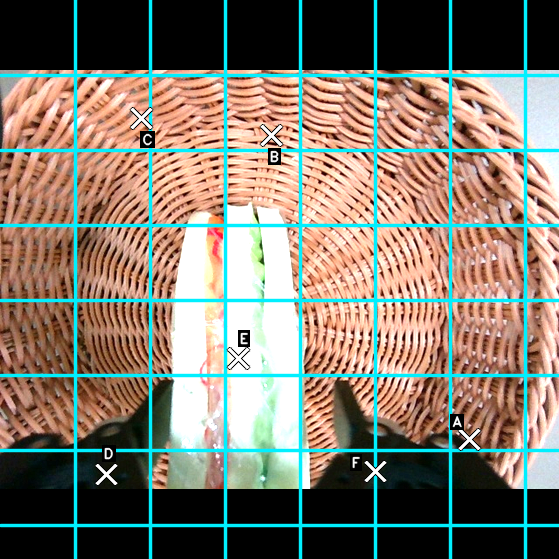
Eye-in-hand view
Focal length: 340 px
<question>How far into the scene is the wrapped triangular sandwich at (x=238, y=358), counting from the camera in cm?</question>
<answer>Approx. 13 cm</answer>
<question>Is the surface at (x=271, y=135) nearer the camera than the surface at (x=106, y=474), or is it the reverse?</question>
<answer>The surface at (x=106, y=474)</answer>
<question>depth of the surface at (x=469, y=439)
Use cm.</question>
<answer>Approx. 17 cm</answer>
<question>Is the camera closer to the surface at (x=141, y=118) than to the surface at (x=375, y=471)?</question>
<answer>No</answer>
